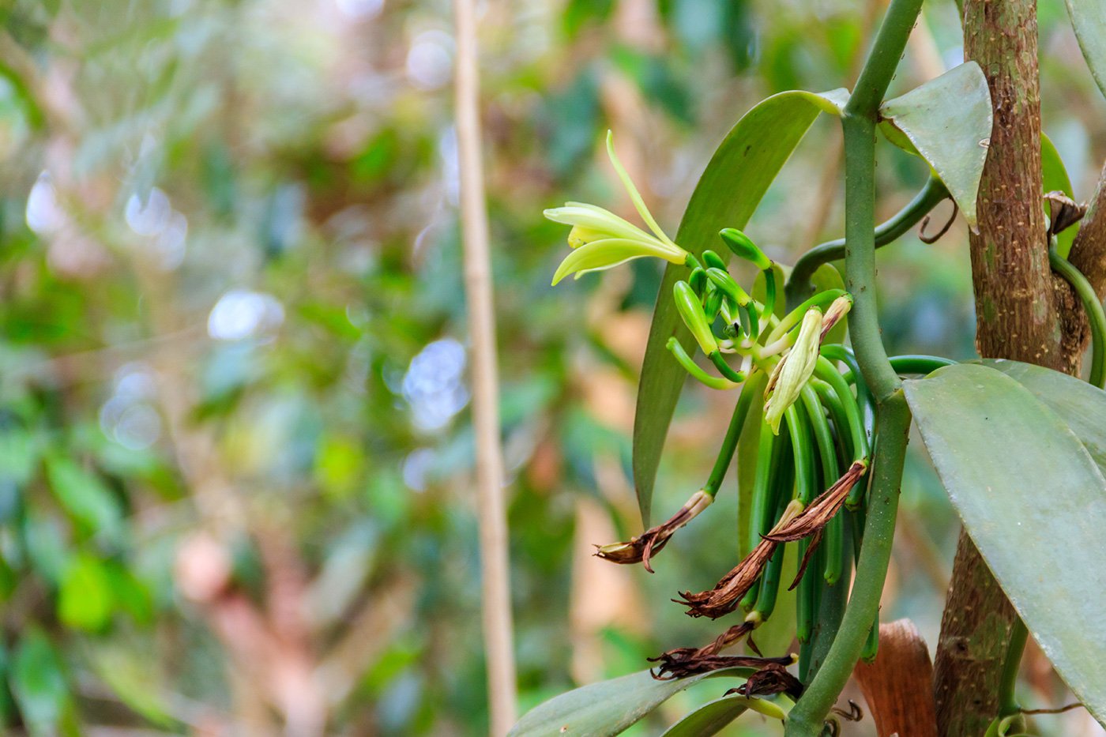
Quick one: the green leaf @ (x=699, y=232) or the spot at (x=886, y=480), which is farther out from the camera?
The green leaf @ (x=699, y=232)
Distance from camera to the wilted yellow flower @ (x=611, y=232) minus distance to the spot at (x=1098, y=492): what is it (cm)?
~11.8 cm
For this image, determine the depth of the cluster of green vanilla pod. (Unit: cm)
~54.8 cm
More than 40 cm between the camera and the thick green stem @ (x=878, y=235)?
Yes
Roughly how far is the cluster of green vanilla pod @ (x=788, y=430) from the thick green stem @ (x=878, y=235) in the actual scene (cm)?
~8.9 cm
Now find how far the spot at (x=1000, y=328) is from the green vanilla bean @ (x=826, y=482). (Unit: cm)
~8.5 cm
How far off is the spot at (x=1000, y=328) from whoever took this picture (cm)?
~54.1 cm
